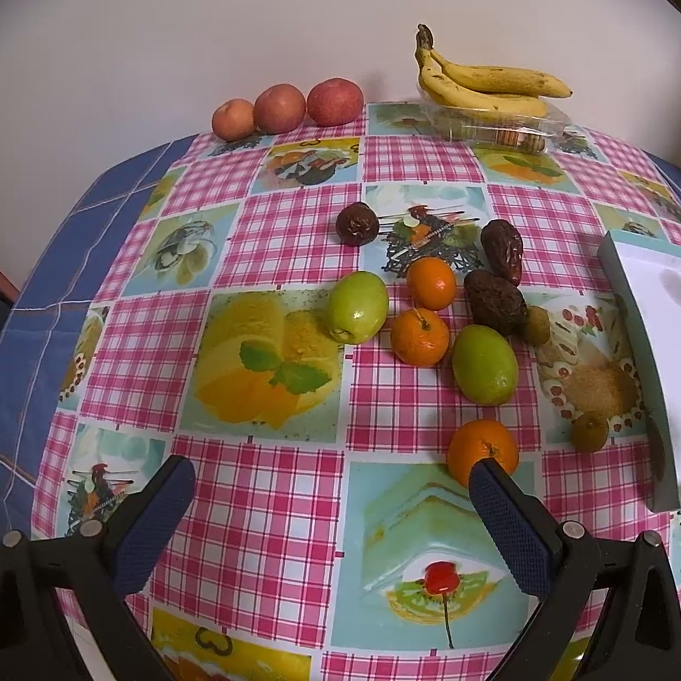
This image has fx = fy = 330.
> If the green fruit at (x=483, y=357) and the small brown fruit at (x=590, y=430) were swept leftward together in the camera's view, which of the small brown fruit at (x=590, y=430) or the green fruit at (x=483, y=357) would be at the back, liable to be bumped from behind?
the small brown fruit
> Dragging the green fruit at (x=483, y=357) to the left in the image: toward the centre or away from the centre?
toward the centre
